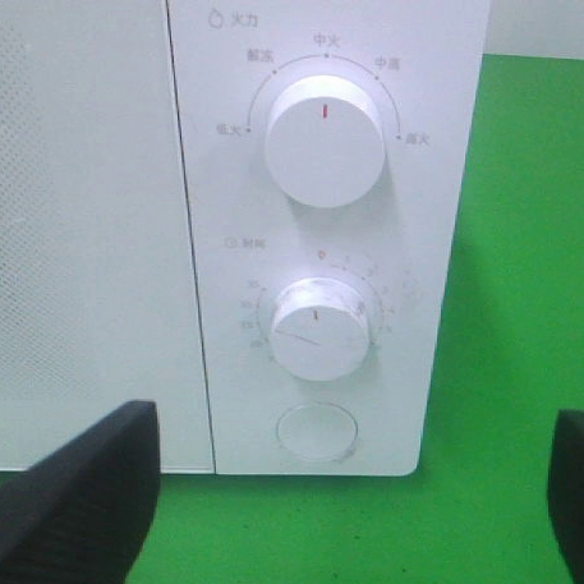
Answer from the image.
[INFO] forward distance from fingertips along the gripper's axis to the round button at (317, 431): 13.7cm
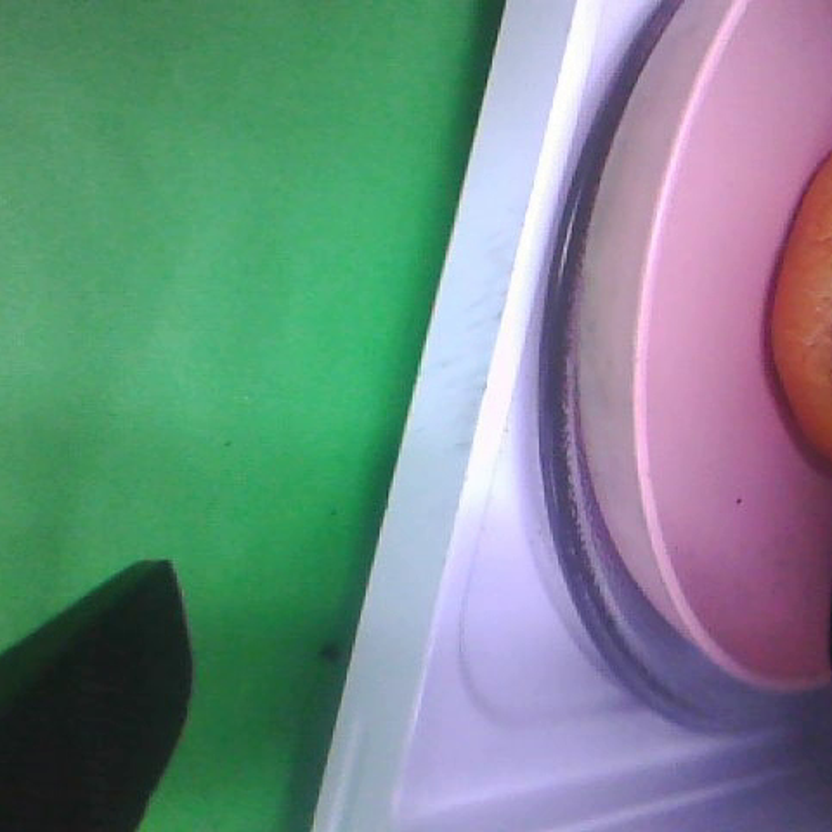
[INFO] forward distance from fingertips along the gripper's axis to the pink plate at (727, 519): 10.3cm
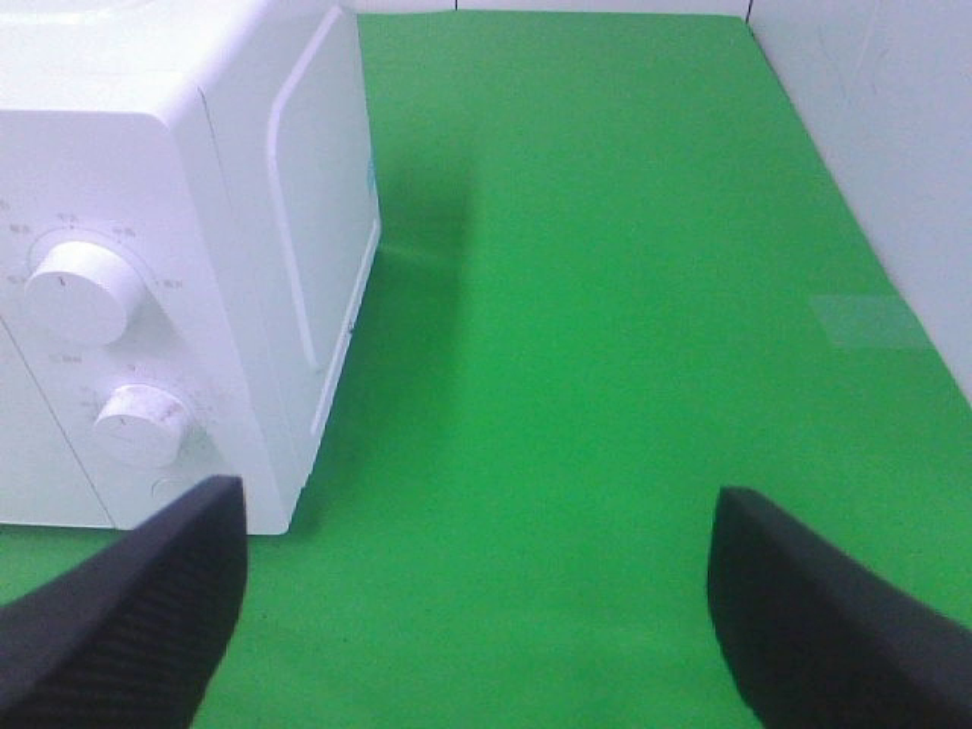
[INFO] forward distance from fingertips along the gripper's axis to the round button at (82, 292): 16.4cm
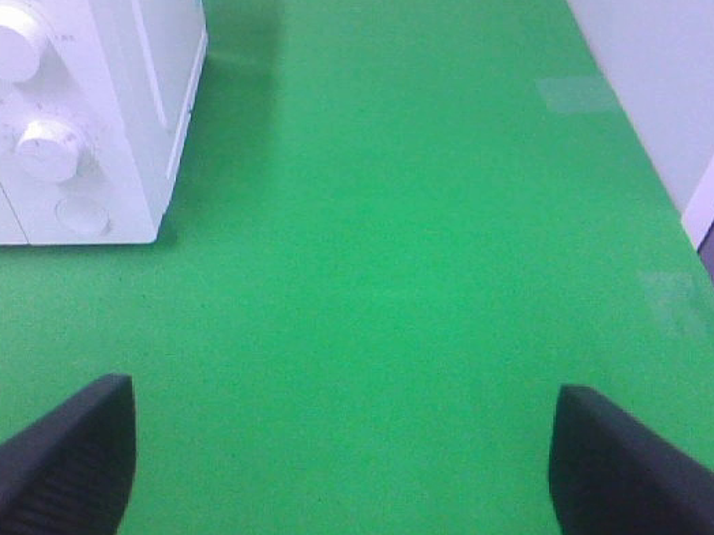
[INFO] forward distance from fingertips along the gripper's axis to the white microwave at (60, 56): 30.3cm
